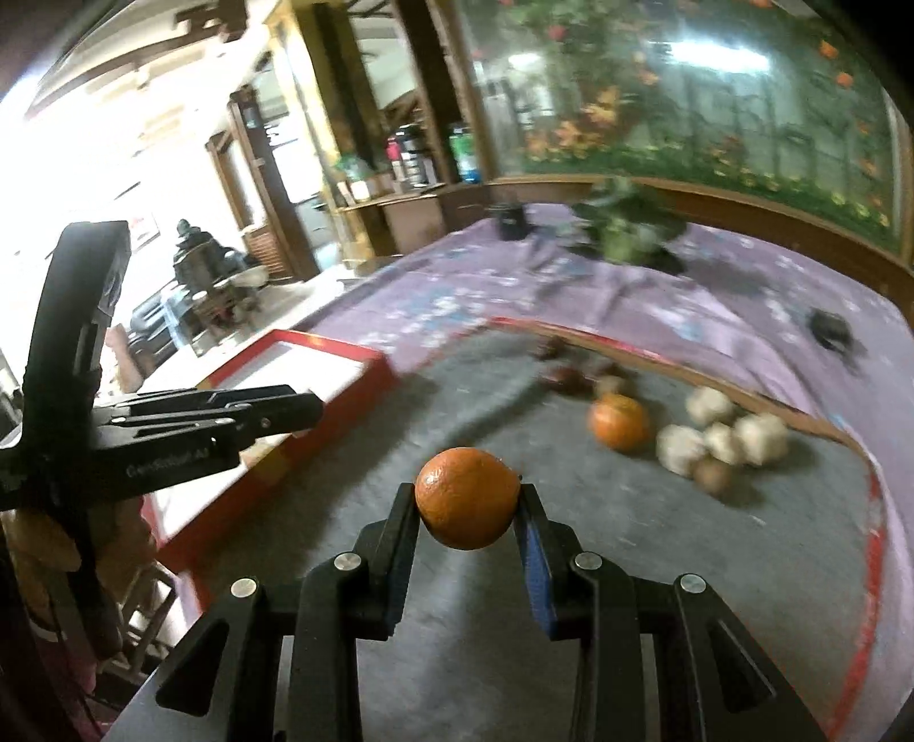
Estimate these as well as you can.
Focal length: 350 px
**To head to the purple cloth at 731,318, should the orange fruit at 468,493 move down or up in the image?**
up

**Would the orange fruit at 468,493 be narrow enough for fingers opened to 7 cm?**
yes

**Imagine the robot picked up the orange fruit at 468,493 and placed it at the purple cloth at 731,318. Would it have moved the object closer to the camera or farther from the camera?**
farther

